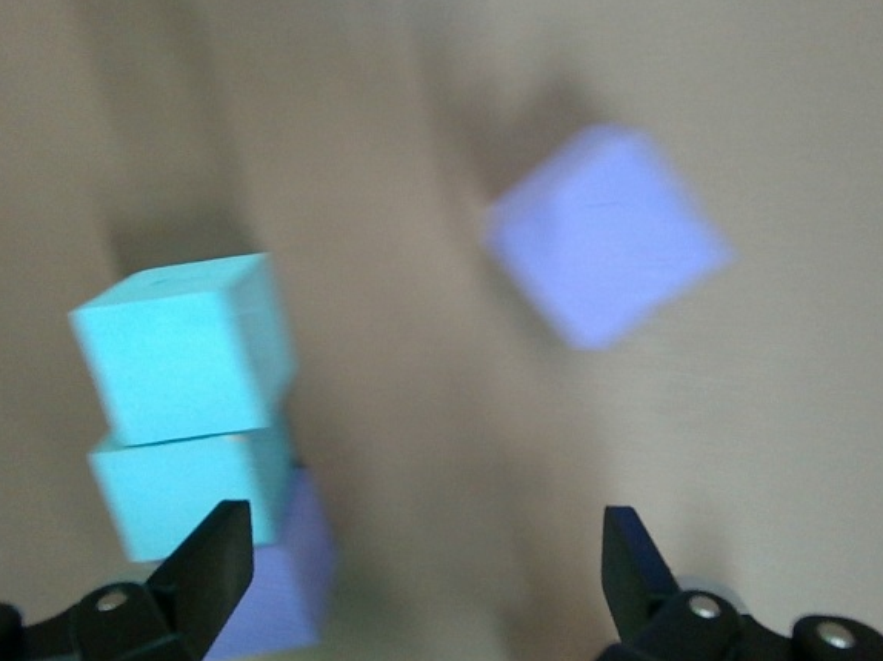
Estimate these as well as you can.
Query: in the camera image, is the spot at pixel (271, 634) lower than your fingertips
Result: yes
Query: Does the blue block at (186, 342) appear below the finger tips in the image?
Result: no
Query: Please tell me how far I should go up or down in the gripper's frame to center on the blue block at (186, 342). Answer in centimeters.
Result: 4.3 cm up
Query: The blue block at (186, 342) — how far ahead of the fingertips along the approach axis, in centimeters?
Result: 7.5 cm
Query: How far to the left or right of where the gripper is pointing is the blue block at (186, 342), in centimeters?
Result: 10.1 cm left
